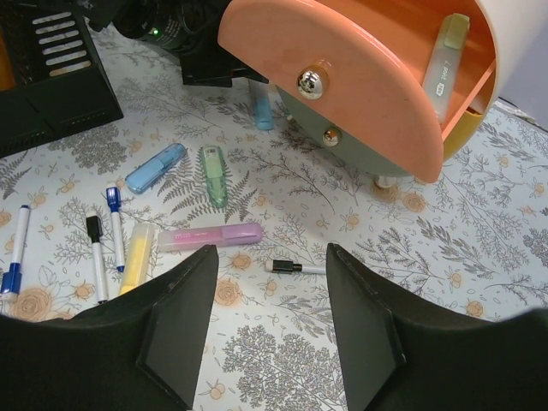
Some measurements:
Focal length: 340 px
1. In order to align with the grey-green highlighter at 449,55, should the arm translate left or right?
right
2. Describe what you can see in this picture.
Several markers and highlighters lie scattered on a floral-patterned surface, with a black slotted basket at the upper left and a rounded orange container with shiny round knobs at the top right that has a pale highlighter inside.
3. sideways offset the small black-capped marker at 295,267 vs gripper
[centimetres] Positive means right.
2.5
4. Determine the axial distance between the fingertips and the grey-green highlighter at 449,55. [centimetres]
19.1
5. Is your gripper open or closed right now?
Your gripper is open.
